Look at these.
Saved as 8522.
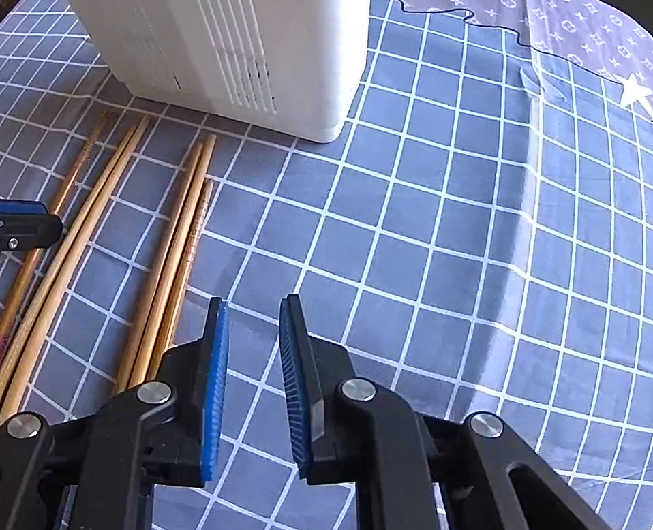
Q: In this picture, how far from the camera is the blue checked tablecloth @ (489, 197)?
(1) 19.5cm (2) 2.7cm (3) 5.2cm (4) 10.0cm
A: (1) 19.5cm
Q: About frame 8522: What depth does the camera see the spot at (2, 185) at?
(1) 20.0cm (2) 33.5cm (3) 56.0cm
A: (1) 20.0cm
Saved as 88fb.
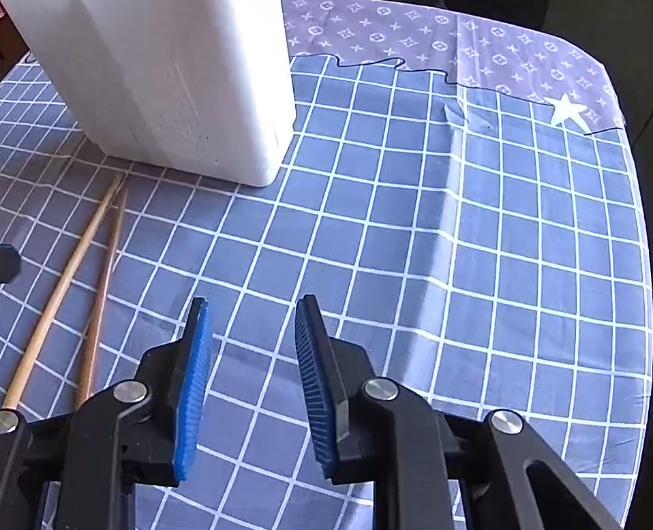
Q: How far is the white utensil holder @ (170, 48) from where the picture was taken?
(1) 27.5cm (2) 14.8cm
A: (2) 14.8cm
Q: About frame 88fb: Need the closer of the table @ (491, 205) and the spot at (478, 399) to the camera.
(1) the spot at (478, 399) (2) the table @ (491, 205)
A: (1) the spot at (478, 399)
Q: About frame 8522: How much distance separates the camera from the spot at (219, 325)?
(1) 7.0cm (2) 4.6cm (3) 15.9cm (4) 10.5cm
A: (4) 10.5cm
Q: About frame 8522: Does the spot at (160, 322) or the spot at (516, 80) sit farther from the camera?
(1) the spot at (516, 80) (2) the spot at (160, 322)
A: (1) the spot at (516, 80)
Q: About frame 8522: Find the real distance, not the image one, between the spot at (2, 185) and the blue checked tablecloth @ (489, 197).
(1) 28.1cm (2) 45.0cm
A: (1) 28.1cm
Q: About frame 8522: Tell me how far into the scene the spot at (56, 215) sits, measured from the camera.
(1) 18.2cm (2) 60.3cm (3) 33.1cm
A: (1) 18.2cm
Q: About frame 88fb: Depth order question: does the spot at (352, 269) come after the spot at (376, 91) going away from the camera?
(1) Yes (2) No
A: (2) No
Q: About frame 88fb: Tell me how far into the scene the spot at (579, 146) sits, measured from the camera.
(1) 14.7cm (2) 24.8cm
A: (2) 24.8cm
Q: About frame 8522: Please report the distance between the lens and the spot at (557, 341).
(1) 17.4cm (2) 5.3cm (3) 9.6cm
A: (1) 17.4cm
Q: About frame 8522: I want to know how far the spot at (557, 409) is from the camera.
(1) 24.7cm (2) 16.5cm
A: (2) 16.5cm
